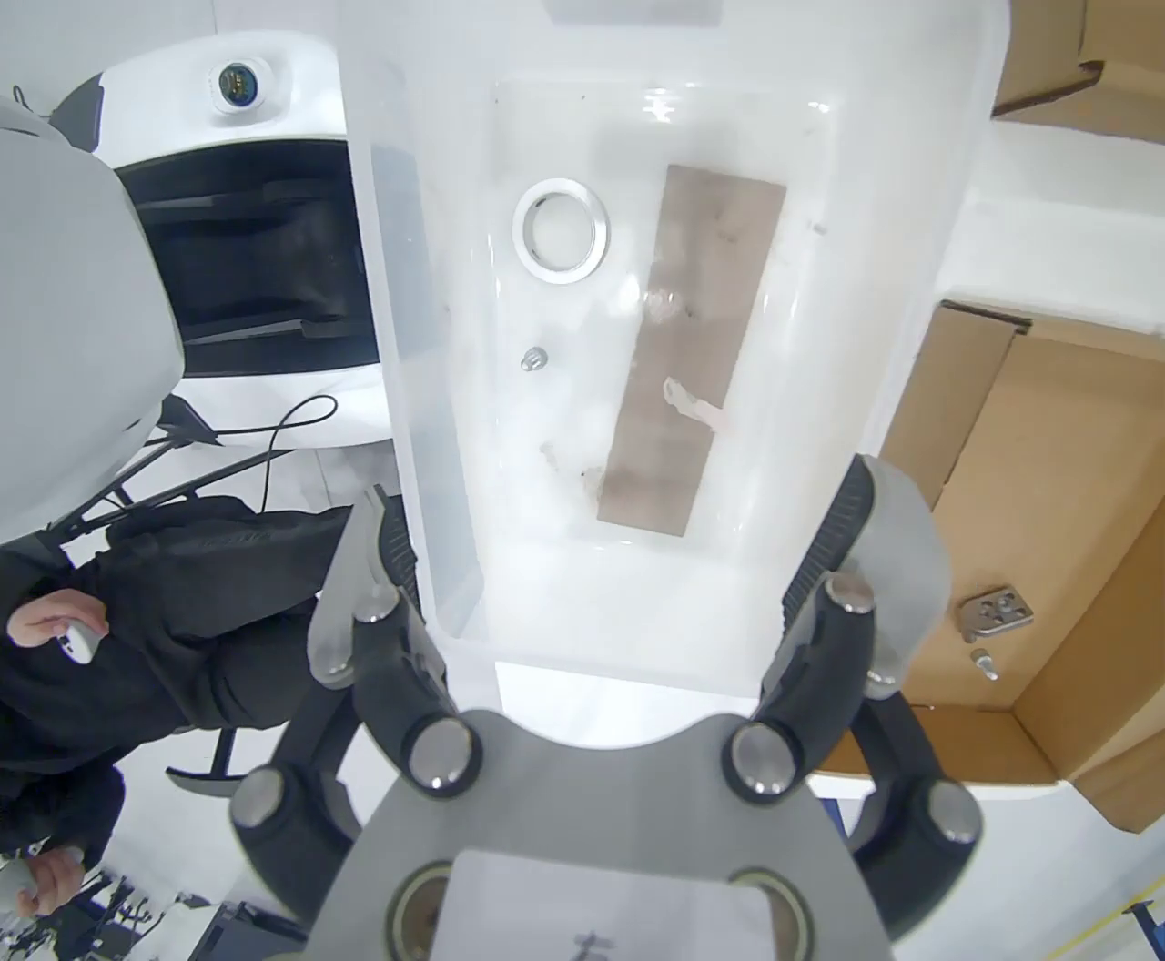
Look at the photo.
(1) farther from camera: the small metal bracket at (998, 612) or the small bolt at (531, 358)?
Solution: The small metal bracket.
